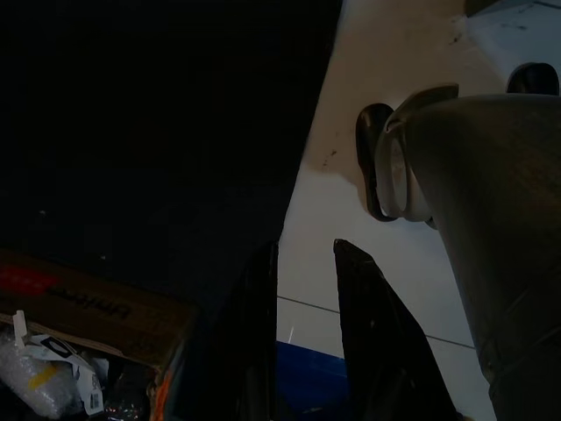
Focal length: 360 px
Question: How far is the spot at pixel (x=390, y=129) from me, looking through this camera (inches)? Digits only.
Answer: 11.0

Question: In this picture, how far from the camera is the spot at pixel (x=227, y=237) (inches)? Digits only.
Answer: 24.7

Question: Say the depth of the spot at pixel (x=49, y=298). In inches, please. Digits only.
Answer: 21.0

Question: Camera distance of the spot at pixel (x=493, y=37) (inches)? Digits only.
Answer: 20.7

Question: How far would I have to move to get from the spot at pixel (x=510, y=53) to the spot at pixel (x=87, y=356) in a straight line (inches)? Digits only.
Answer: 29.5

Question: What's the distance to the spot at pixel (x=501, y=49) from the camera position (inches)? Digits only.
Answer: 20.8

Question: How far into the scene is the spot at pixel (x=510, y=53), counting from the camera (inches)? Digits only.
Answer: 20.8

